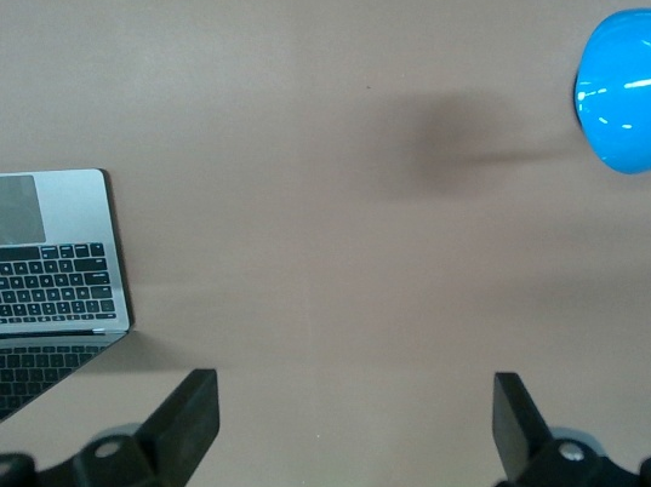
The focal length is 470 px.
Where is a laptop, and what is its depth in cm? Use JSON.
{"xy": [66, 311], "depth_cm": 60.1}
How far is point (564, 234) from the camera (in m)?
0.584
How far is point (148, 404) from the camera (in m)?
0.632
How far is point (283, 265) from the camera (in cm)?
59.3
